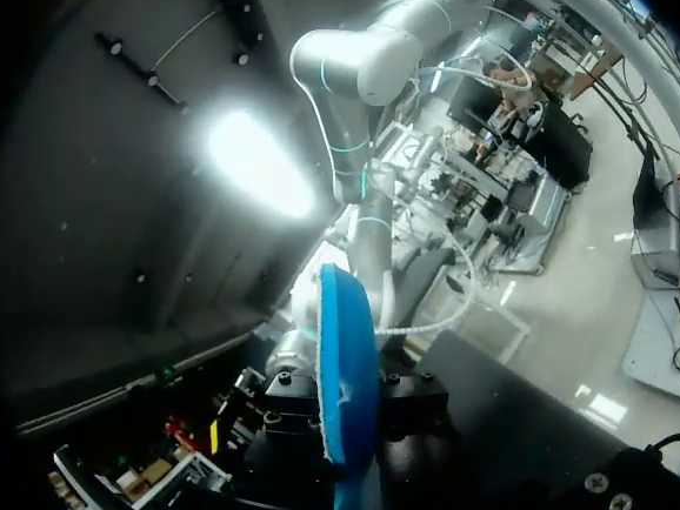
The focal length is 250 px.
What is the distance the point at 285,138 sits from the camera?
10.899ft

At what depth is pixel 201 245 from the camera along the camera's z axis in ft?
10.285

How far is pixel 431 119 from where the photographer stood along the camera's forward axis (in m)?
5.344

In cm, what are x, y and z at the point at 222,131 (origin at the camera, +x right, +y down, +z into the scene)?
(-124.2, -130.3, 216.9)

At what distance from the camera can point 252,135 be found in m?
2.390

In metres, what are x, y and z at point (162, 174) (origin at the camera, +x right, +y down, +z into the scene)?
(-1.835, -0.840, 1.987)

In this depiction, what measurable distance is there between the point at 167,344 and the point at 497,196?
4.816 meters

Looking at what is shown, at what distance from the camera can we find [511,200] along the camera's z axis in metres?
1.459

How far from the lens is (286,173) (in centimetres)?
331.4

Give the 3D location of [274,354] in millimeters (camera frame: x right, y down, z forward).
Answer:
(-113, 168, 391)

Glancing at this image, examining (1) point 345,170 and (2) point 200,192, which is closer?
(1) point 345,170

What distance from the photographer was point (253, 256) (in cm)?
458.9

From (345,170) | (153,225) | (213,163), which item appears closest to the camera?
(345,170)

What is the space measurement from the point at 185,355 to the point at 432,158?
479.2 centimetres

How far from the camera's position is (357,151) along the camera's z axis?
0.464 m

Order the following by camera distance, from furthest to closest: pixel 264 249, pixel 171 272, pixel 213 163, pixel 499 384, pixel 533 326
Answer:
1. pixel 264 249
2. pixel 171 272
3. pixel 213 163
4. pixel 533 326
5. pixel 499 384

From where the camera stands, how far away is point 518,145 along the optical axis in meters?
1.474

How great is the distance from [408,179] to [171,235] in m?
2.710

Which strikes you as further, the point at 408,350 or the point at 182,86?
the point at 182,86

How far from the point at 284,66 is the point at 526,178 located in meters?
2.862

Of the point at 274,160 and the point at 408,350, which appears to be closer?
the point at 408,350

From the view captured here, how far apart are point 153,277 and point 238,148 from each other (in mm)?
1930

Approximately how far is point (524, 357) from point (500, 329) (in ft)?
1.225
